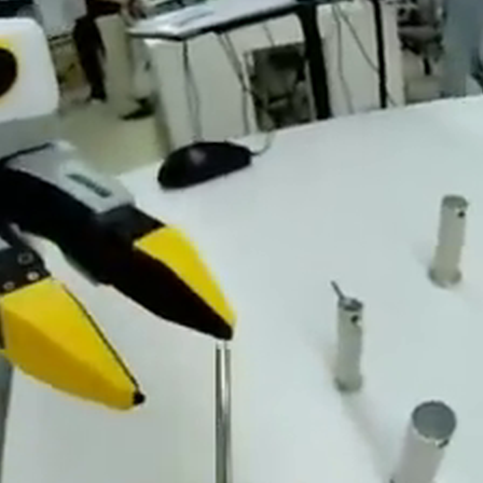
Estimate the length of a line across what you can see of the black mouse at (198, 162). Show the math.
Actual size ≈ 10.5 cm
Endpoints: (158, 176), (244, 147)
Size in pixels = √((244 - 158)² + (176 - 147)²) = 91 px
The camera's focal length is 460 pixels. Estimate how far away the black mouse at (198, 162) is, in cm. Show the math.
Distance from the camera = focal length · actual size / size in pixels = 460 · 10.5 / 91 = 53.1 cm
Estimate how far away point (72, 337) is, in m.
0.120
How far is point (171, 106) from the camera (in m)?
1.967
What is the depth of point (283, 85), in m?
2.235
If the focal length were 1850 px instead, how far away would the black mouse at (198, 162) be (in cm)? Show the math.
Distance from the camera = focal length · actual size / size in pixels = 1850 · 10.5 / 91 = 213.5 cm
